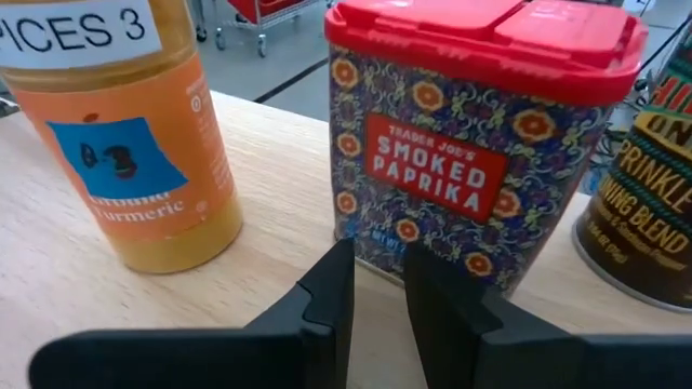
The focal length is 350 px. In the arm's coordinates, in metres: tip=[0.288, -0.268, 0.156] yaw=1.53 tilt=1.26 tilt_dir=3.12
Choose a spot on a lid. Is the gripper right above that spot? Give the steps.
Lid: at (551, 49)
Going straight down, the gripper lands at: (381, 256)
Offset right in the image: about 0.027 m
Offset up in the image: about -0.014 m, after correcting for the viewing angle (in raw pixels, the point is above the landing spot)
Image right, in the arm's axes = (cos(yaw), sin(yaw)) = (cos(1.53), sin(1.53)) = (0.041, 0.999)
Image up, in the arm's axes = (-sin(yaw), cos(yaw)) = (-0.999, 0.041)
Move = offset right * image right + offset up * image up = 0.027 * (0.041, 0.999) + (-0.014) * (-0.999, 0.041) = (0.015, 0.026) m
Target = tip + move = (0.288, -0.268) + (0.015, 0.026) = (0.303, -0.242) m
Distance to move = sqrt(0.015^2 + 0.026^2) = 0.030 m
Lined up (within 0.02 m)? 0.030 >= 0.02, so no
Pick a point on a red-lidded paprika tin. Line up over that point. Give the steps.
Red-lidded paprika tin: at (479, 84)
Going straight down, the gripper lands at: (381, 256)
Offset right in the image: about 0.016 m
Offset up in the image: about -0.010 m, after correcting for the viewing angle (in raw pixels, the point is above the landing spot)
Image right, in the arm's axes = (cos(yaw), sin(yaw)) = (cos(1.53), sin(1.53)) = (0.041, 0.999)
Image up, in the arm's axes = (-sin(yaw), cos(yaw)) = (-0.999, 0.041)
Move = offset right * image right + offset up * image up = 0.016 * (0.041, 0.999) + (-0.010) * (-0.999, 0.041) = (0.011, 0.016) m
Target = tip + move = (0.288, -0.268) + (0.011, 0.016) = (0.299, -0.252) m
Distance to move = sqrt(0.011^2 + 0.016^2) = 0.019 m
Lined up already (within 0.02 m)? 0.019 < 0.02, so yes
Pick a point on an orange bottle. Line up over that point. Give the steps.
Orange bottle: at (102, 71)
Going straight down, the gripper lands at: (381, 256)
Offset right in the image: about -0.062 m
Offset up in the image: about 0.003 m
Image right, in the arm's axes = (cos(yaw), sin(yaw)) = (cos(1.53), sin(1.53)) = (0.041, 0.999)
Image up, in the arm's axes = (-sin(yaw), cos(yaw)) = (-0.999, 0.041)
Move = offset right * image right + offset up * image up = -0.062 * (0.041, 0.999) + 0.003 * (-0.999, 0.041) = (-0.006, -0.062) m
Target = tip + move = (0.288, -0.268) + (-0.006, -0.062) = (0.282, -0.330) m
Distance to move = sqrt((-0.006)^2 + (-0.062)^2) = 0.062 m
Lined up already (within 0.02 m)? 0.062 >= 0.02, so no
